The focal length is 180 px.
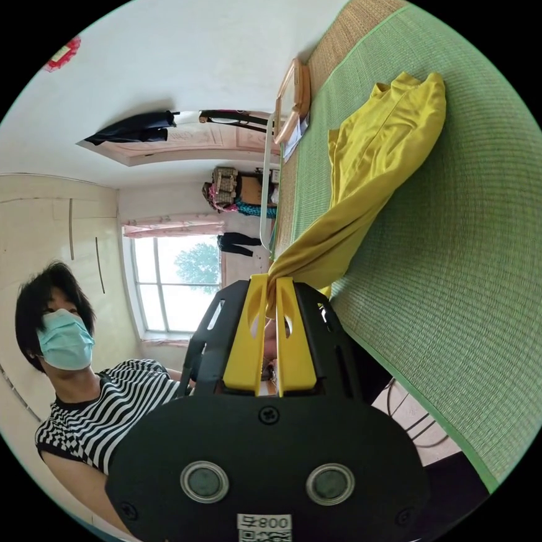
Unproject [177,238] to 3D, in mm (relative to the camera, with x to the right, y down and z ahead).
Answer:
(-1827, -664, 3155)

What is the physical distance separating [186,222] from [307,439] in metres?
3.357

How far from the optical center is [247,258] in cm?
342.7

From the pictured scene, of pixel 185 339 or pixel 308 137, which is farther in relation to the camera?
pixel 185 339

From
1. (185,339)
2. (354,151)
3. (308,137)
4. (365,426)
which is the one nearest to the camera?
(365,426)

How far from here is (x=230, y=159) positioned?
1.924 meters

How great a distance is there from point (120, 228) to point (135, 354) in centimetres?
300.2

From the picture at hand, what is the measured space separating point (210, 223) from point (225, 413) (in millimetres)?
3249

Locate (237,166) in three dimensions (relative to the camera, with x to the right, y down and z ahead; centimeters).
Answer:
(-45.6, -143.7, 215.4)

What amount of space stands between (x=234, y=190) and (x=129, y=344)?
4.064 meters

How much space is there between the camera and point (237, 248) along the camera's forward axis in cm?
326.5

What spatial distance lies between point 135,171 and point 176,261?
75.48 inches

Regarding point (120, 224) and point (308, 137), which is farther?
point (120, 224)

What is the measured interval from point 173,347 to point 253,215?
352.9 cm

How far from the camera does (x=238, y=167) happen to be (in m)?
2.192

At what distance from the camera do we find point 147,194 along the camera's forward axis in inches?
103.74

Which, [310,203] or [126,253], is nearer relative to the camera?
[310,203]

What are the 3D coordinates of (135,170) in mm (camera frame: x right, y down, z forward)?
(-1866, -1427, 1788)

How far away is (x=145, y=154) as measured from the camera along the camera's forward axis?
156.6cm

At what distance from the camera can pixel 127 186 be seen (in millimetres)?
2427

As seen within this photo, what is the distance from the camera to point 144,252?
316.5cm

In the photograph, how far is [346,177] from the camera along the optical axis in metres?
0.349

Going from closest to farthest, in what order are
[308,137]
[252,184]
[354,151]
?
1. [354,151]
2. [308,137]
3. [252,184]
